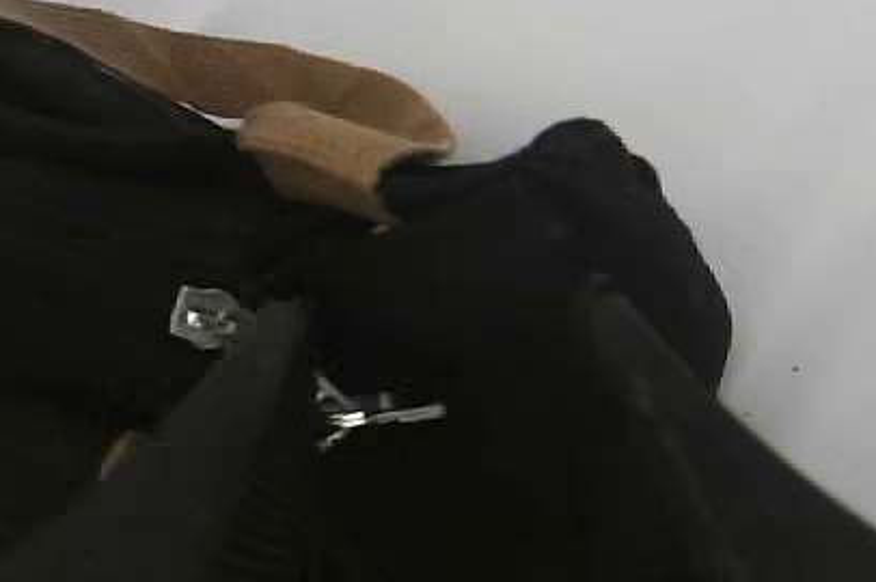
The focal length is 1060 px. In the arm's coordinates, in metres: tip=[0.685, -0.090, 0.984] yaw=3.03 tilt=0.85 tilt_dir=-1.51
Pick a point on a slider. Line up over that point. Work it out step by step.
Slider: pixel (212, 313)
Where the gripper would land: (564, 529)
Error right in the image ≈ -0.037 m
Error up in the image ≈ 0.017 m
Image right, in the arm's axes = (cos(yaw), sin(yaw)) = (cos(3.03), sin(3.03)) = (-0.994, 0.111)
Image up, in the arm's axes = (-sin(yaw), cos(yaw)) = (-0.111, -0.994)
Move = error right · image right + error up · image up = -0.037 · (-0.994, 0.111) + 0.017 · (-0.111, -0.994) = (0.035, -0.021) m
New position = tip + move = (0.685, -0.090) + (0.035, -0.021) = (0.720, -0.111) m
Distance to move = √(0.035² + (-0.021)²) = 0.041 m
Already lined up (within 0.02 m)? 0.041 ≥ 0.02, so no
